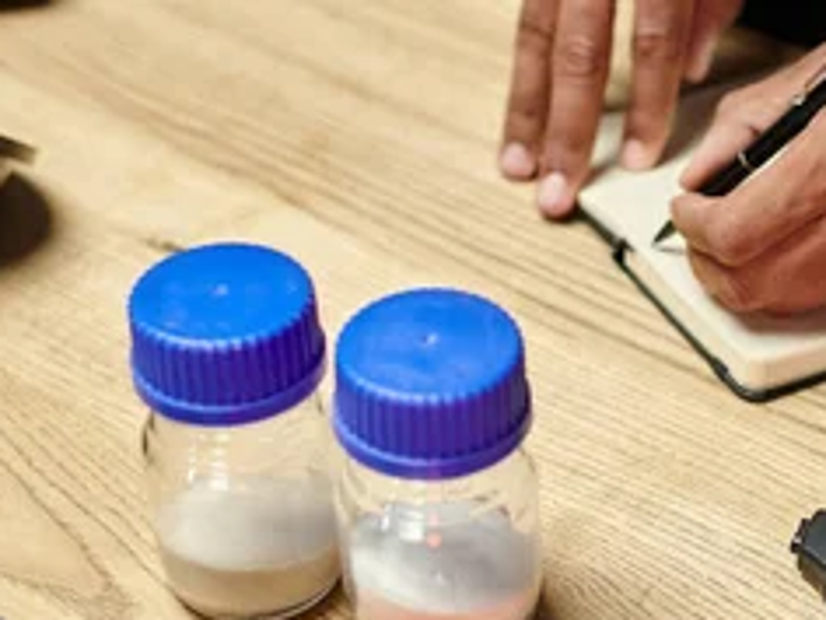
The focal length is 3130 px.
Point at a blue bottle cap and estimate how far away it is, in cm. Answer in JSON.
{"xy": [225, 334], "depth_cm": 80.6}
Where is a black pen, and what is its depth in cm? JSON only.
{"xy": [810, 106], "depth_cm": 101.3}
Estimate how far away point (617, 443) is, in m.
0.971
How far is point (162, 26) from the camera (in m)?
1.173
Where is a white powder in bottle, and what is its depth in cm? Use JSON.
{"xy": [250, 548], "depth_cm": 87.2}
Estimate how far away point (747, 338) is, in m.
1.000
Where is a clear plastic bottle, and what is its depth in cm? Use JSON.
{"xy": [236, 432], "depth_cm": 87.1}
